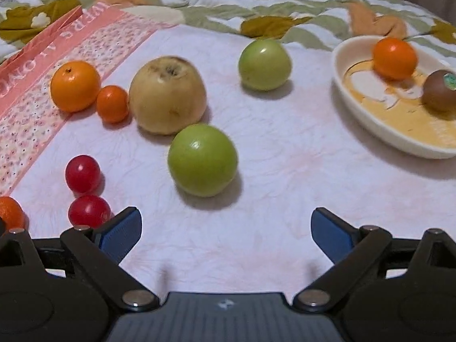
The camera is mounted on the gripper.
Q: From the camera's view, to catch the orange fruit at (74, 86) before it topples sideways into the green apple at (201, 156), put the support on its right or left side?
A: right
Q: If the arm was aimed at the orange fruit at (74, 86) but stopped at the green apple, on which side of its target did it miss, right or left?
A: right
